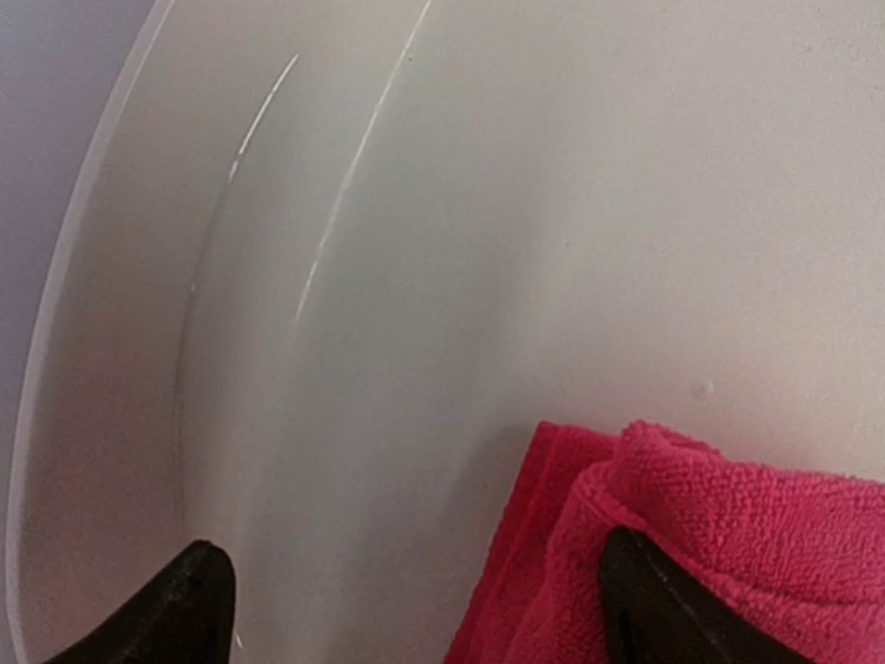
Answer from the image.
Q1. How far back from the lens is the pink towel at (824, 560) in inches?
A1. Approx. 2.6 in

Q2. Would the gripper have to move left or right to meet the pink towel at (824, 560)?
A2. Right

